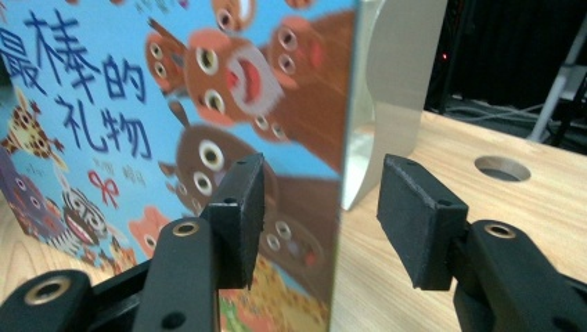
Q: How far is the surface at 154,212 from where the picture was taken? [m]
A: 0.159m
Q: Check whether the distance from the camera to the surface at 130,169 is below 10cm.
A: No
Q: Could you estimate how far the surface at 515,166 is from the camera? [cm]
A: 31.8cm
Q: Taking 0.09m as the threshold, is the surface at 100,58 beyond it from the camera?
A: Yes
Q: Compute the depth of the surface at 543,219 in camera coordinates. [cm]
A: 24.4cm
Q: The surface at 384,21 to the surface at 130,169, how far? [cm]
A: 17.6cm
